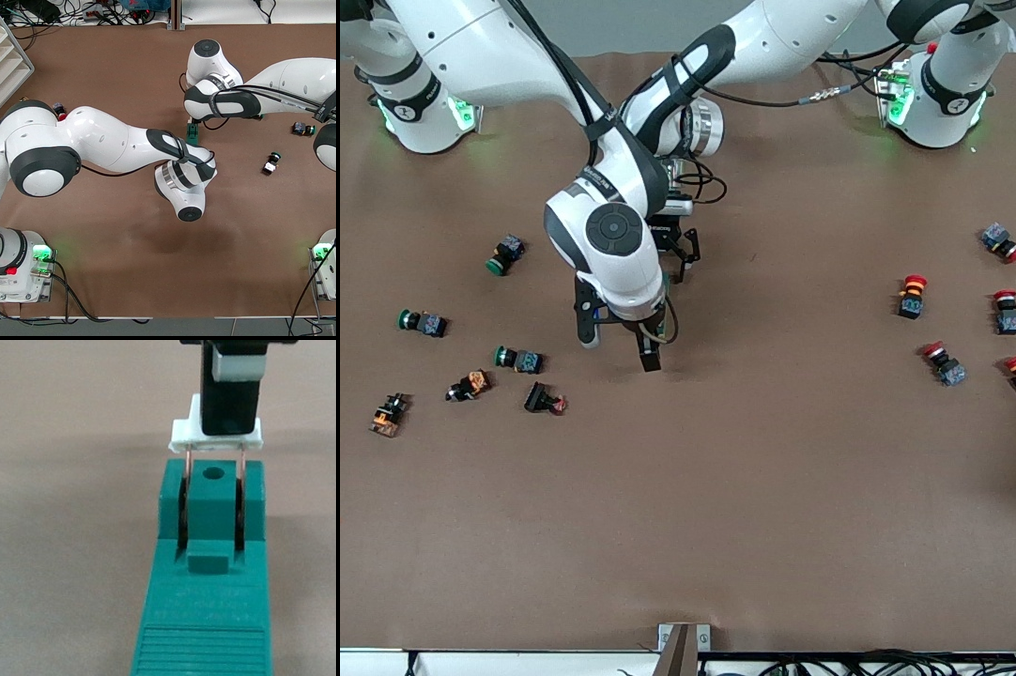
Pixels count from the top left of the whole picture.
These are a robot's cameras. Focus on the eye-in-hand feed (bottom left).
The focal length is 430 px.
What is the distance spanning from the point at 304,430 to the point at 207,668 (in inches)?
8.34

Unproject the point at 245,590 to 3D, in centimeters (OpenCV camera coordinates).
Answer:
(2.7, 2.9, 14.7)

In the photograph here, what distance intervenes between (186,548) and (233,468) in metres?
0.039

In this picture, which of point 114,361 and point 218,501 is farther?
point 114,361

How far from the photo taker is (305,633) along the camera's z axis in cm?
16.7

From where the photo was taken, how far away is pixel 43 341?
0.454 meters

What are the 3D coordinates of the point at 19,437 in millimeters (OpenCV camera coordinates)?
(-97, -46, 309)

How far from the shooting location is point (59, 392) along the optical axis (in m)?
0.359

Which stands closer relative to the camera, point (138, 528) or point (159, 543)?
point (159, 543)

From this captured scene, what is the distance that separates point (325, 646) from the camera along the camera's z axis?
0.161 metres

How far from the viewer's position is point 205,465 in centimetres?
18.1

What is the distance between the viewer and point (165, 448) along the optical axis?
0.286 metres

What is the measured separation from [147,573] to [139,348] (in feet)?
0.951

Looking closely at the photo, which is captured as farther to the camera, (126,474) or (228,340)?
(126,474)

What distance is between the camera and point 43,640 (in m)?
0.179

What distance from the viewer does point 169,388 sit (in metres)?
0.355

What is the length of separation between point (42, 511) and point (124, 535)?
0.050 metres

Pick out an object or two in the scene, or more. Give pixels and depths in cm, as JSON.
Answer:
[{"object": "load switch", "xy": [204, 615], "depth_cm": 14.2}]
